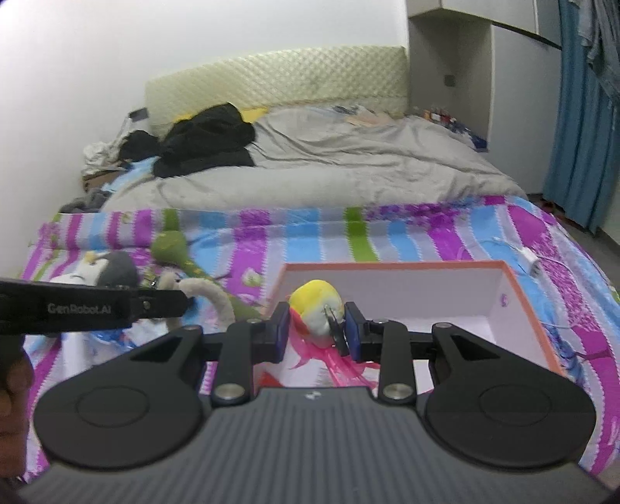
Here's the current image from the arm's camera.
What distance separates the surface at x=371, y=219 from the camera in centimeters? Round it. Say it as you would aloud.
sixty-six centimetres
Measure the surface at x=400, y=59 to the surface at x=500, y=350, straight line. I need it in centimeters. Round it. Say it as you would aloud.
two hundred four centimetres
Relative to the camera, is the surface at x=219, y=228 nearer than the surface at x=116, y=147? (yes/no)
yes
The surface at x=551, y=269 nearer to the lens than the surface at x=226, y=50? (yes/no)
yes
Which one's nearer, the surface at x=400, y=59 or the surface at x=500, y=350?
the surface at x=500, y=350
